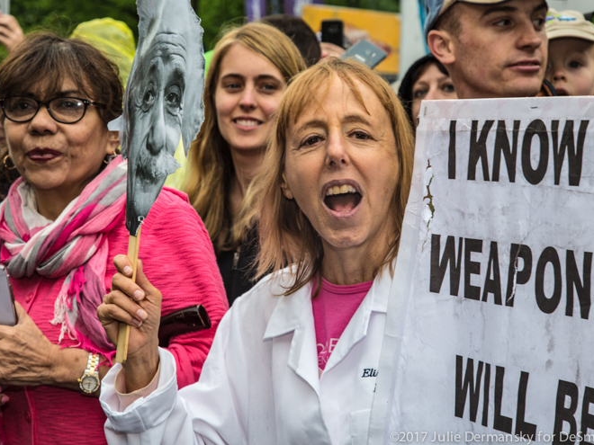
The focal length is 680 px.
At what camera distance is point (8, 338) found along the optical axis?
2103mm

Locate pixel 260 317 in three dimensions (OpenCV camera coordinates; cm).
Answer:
(-12, 30, 214)

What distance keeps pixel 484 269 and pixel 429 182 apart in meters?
0.26

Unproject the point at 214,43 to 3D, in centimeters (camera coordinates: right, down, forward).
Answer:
(-46, -100, 377)

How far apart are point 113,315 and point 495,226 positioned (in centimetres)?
98

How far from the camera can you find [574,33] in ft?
10.7

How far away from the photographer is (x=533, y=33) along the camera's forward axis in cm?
262

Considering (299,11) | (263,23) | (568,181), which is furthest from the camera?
(299,11)

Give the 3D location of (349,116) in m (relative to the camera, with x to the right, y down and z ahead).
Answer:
(0.16, -0.31, 2.01)

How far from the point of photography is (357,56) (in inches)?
131

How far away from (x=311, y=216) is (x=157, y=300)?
518 millimetres

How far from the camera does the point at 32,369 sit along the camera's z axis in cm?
210

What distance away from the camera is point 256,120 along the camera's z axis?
3.15m

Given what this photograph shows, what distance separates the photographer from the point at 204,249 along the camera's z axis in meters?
2.32

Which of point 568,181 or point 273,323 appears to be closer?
point 568,181

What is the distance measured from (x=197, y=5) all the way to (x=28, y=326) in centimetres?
1391

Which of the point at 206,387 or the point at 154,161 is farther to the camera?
the point at 206,387

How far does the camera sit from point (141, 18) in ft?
5.52

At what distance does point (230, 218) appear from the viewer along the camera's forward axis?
10.2 ft

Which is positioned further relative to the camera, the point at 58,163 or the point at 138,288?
the point at 58,163

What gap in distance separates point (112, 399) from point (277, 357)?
19.0 inches

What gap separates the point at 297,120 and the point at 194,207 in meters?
1.19

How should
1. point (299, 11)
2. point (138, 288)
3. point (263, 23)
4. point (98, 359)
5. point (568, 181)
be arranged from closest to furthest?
point (568, 181)
point (138, 288)
point (98, 359)
point (263, 23)
point (299, 11)
